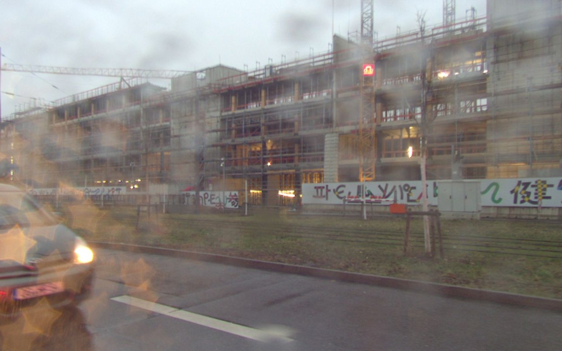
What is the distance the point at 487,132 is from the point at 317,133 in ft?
60.6

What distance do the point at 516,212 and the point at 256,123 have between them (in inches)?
1492

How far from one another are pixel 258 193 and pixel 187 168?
16.1 m

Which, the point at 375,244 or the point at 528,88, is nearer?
the point at 375,244

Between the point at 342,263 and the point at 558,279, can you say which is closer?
the point at 558,279

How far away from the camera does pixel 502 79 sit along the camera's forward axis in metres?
42.8

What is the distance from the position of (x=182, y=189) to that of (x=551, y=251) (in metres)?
60.9

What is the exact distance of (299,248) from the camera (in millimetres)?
13861

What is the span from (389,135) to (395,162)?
4.43m

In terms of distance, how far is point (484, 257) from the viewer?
11.8m

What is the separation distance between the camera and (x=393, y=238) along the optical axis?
1720 cm

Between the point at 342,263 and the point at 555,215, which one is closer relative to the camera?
the point at 342,263

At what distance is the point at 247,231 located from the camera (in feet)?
66.3

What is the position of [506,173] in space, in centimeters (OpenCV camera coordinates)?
(1972, -17, 4224)

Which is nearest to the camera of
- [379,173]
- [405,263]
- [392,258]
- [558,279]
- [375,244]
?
[558,279]

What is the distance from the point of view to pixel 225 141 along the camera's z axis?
65826 millimetres

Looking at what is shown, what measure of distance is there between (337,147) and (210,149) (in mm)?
23269

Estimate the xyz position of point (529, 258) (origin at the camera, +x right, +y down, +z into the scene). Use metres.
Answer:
(5.84, 1.92, 11.37)

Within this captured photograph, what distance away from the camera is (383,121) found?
49.8m

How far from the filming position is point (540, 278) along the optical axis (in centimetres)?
776

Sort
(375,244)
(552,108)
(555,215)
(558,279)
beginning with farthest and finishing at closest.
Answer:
(552,108)
(555,215)
(375,244)
(558,279)

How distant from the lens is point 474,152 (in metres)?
44.2

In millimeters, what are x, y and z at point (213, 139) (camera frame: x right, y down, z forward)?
(-9714, -4968, 66029)
